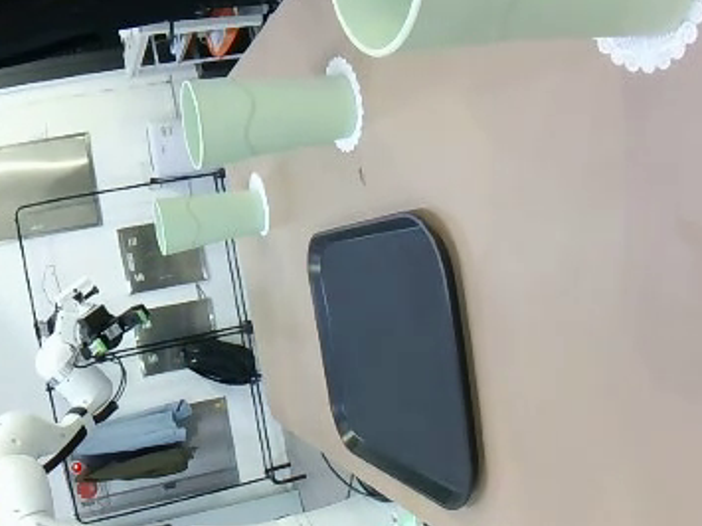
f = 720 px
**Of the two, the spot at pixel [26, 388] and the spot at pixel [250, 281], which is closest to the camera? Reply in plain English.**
Pretty sure it's the spot at pixel [250, 281].

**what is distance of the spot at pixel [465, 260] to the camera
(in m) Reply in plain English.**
0.56 meters from the camera.

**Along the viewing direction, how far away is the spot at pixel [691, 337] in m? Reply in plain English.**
About 0.35 meters.

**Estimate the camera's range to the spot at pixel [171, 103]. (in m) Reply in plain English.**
Close to 4.46 meters.

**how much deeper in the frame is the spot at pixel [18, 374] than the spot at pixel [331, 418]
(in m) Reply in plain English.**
Roughly 3.08 meters farther from the camera.

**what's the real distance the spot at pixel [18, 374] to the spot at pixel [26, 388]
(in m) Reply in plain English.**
0.10 meters

